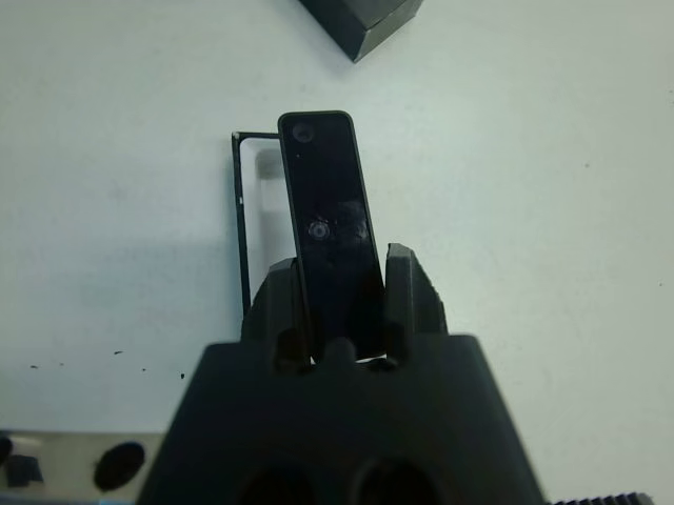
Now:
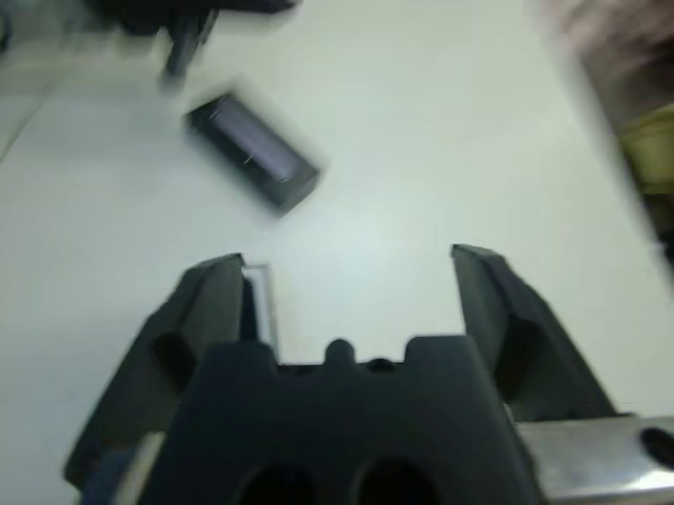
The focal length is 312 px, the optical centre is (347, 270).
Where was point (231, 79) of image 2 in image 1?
out of view
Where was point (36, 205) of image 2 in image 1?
[11, 20]
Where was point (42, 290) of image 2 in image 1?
[25, 148]
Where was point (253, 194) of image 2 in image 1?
[318, 19]
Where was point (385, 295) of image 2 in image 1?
[487, 208]
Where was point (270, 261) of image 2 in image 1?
hidden
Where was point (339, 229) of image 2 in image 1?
[440, 98]
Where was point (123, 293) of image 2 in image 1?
[133, 161]
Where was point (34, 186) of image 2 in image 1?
out of view
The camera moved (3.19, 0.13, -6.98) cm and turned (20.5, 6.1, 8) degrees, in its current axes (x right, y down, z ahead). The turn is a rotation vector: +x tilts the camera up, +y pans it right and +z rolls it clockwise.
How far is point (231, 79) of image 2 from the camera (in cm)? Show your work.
In image 1: out of view, so can't triangulate
Depth ≈ 30.9 cm
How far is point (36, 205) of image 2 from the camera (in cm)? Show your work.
In image 1: (11, 20)
Lens distortion: too large to triangulate
Depth ≈ 21.6 cm
